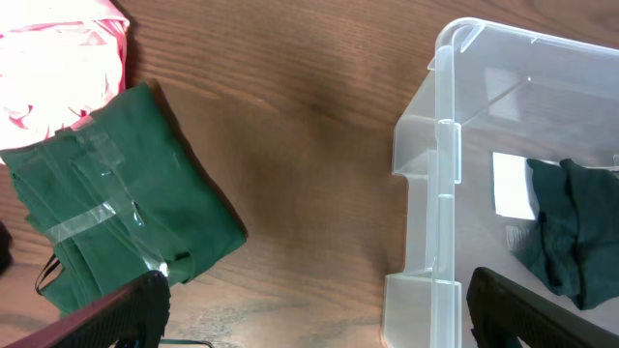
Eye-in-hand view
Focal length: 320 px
<question>State the distance between the gripper fingertips and the container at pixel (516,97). (in inches)</question>
<answer>It measures 11.9 inches.</answer>
<question>how far forward along the tool axis is the green cloth at pixel (571,255) relative to the finger tips
(in inches)</question>
<answer>About 7.3 inches along the axis.</answer>
<question>What lateral offset separates the green cloth at pixel (571,255) from the gripper's fingertips in inches?</question>
<answer>Roughly 10.7 inches to the right for the green cloth at pixel (571,255).</answer>
